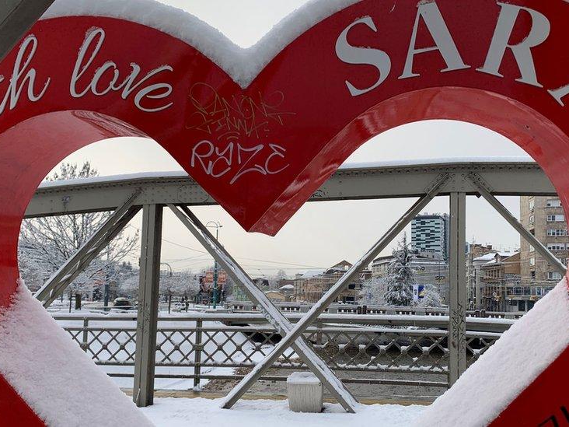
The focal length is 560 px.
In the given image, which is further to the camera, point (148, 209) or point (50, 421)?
point (148, 209)

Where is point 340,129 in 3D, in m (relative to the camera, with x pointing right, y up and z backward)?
(0.24, 0.37, -2.45)

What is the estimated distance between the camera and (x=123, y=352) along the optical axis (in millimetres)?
19607

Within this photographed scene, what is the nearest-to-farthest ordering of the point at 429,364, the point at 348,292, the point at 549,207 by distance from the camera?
the point at 429,364 → the point at 549,207 → the point at 348,292

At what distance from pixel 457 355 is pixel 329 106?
395 centimetres

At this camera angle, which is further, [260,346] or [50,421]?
[260,346]

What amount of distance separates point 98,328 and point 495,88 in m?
8.12

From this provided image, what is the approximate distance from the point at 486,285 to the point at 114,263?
21.3 metres

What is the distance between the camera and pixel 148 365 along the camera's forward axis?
623 centimetres

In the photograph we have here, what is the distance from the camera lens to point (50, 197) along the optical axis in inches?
281

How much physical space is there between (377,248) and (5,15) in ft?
15.1

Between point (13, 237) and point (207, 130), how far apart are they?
142 centimetres

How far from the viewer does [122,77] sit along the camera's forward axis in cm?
269

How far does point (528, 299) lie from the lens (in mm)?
31011

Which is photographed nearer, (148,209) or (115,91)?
(115,91)

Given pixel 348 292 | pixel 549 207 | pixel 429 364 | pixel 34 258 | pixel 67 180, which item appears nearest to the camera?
pixel 67 180

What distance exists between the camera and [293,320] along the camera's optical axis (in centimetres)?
904

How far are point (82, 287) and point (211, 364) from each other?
22108 millimetres

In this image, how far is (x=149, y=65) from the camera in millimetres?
2646

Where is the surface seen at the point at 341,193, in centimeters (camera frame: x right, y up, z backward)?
(63, 22, -614)

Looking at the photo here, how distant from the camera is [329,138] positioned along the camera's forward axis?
2460mm

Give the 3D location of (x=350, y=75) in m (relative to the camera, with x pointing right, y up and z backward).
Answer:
(0.28, 0.59, -2.43)

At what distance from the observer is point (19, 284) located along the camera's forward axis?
128 inches
